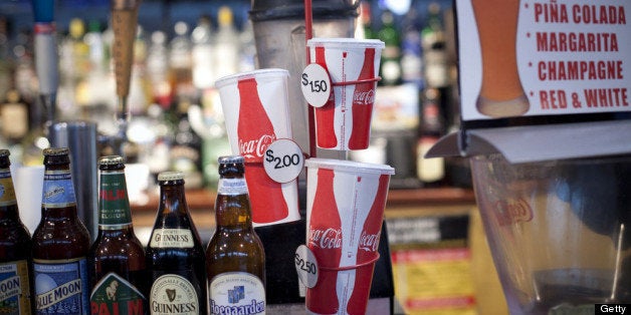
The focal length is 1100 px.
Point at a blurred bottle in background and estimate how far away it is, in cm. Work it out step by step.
Position in the image: (390, 50)
Edges: (388, 10), (391, 84)
Size in the image = sqrt((391 - 388)^2 + (84 - 10)^2) = 74 px
Actual size ≈ 21.5 cm
Depth = focal length * actual size / size in the image = 1100 * 21.5 / 74 = 319.6 cm
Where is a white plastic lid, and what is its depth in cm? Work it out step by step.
Position in the image: (349, 166)
Edges: (304, 162), (394, 171)
Size in the image = sqrt((394 - 304)^2 + (171 - 162)^2) = 90 px
Actual size ≈ 10.1 cm
Depth = focal length * actual size / size in the image = 1100 * 10.1 / 90 = 123.4 cm
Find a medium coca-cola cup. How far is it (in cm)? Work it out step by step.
Position in the image: (255, 134)
Edges: (247, 72), (275, 223)
Size in the image = sqrt((275 - 247)^2 + (223 - 72)^2) = 154 px
Actual size ≈ 17.9 cm
Depth = focal length * actual size / size in the image = 1100 * 17.9 / 154 = 127.9 cm
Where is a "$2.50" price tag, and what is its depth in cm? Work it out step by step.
Position in the image: (306, 266)
Edges: (301, 245), (310, 287)
Size in the image = sqrt((310 - 301)^2 + (287 - 245)^2) = 43 px
Actual size ≈ 5.0 cm
Depth = focal length * actual size / size in the image = 1100 * 5.0 / 43 = 127.9 cm
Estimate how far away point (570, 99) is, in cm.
125.0
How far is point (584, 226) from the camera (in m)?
1.241
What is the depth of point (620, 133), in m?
1.197
